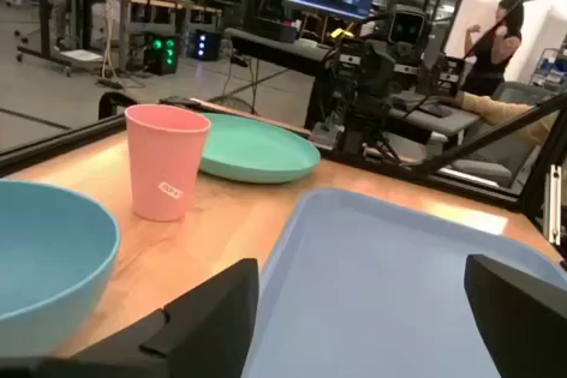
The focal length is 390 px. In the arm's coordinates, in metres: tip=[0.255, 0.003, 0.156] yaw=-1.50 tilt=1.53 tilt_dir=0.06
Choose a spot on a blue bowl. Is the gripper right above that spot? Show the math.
Blue bowl: at (27, 237)
Spot straight below the gripper: below the picture
Offset right in the picture ≈ -0.202 m
Offset up in the picture ≈ 0.159 m
Picture right, in the arm's axes = (cos(yaw), sin(yaw)) = (cos(-1.50), sin(-1.50)) = (0.071, -0.997)
Picture up, in the arm's axes = (-sin(yaw), cos(yaw)) = (0.997, 0.071)
Move = offset right * picture right + offset up * picture up = -0.202 * (0.071, -0.997) + 0.159 * (0.997, 0.071) = (0.144, 0.213) m
Target = tip + move = (0.255, 0.003) + (0.144, 0.213) = (0.399, 0.216) m
Length of the move = sqrt(0.144^2 + 0.213^2) = 0.257 m
Lined up (within 0.02 m)? 0.257 >= 0.02, so no
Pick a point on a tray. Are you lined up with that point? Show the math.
Tray: at (369, 346)
Spot straight below the gripper: below the picture
Offset right in the picture ≈ 0.075 m
Offset up in the picture ≈ 0.164 m
Picture right, in the arm's axes = (cos(yaw), sin(yaw)) = (cos(-1.50), sin(-1.50)) = (0.071, -0.997)
Picture up, in the arm's axes = (-sin(yaw), cos(yaw)) = (0.997, 0.071)
Move = offset right * picture right + offset up * picture up = 0.075 * (0.071, -0.997) + 0.164 * (0.997, 0.071) = (0.169, -0.063) m
Target = tip + move = (0.255, 0.003) + (0.169, -0.063) = (0.424, -0.060) m
Length of the move = sqrt(0.169^2 + (-0.063)^2) = 0.180 m
Lined up (within 0.02 m)? 0.180 >= 0.02, so no
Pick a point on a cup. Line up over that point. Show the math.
Cup: at (171, 150)
Spot straight below the gripper: below the picture
Offset right in the picture ≈ -0.142 m
Offset up in the picture ≈ 0.271 m
Picture right, in the arm's axes = (cos(yaw), sin(yaw)) = (cos(-1.50), sin(-1.50)) = (0.071, -0.997)
Picture up, in the arm's axes = (-sin(yaw), cos(yaw)) = (0.997, 0.071)
Move = offset right * picture right + offset up * picture up = -0.142 * (0.071, -0.997) + 0.271 * (0.997, 0.071) = (0.260, 0.161) m
Target = tip + move = (0.255, 0.003) + (0.260, 0.161) = (0.515, 0.164) m
Length of the move = sqrt(0.260^2 + 0.161^2) = 0.306 m
Lined up before the move (within 0.02 m)? 0.306 >= 0.02, so no
